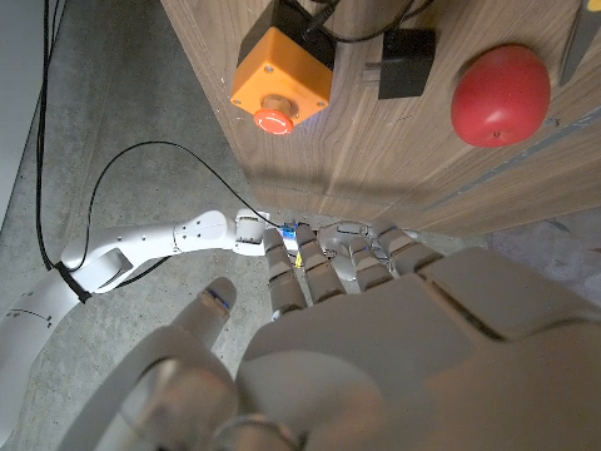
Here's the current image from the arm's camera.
### What's the depth of the spot at (x=301, y=171) in this frame? Reply in plain English.
From where the picture was taken, the spot at (x=301, y=171) is about 61.6 cm away.

### If I'm looking through this camera, how far away is the spot at (x=165, y=113)? Reply in plain English.
The depth at the spot at (x=165, y=113) is 100.8 cm.

### How far is the spot at (x=165, y=113) to the spot at (x=302, y=95)? Reply in plain English.
The spot at (x=302, y=95) lies at a distance from the spot at (x=165, y=113) of about 93.0 cm.

### depth from camera for the spot at (x=302, y=95)
Reply in plain English.
Seen from the camera, the spot at (x=302, y=95) lies at a depth of 25.9 cm.

### What depth would a depth sensor at the camera report for the spot at (x=53, y=26)? Reply in plain English.
The spot at (x=53, y=26) sits 98.5 cm from the camera.

### Where along the depth axis is the spot at (x=299, y=176), counting from the camera? Reply in plain English.
The z-distance from the camera to the spot at (x=299, y=176) is 64.7 cm.

### 59 cm — is the spot at (x=205, y=34) closer than that to the camera? (yes/no)
yes

### In this picture, how far from the camera is the spot at (x=278, y=59)? Reply in plain English.
Along the camera's viewing axis, the spot at (x=278, y=59) is 23.3 cm out.

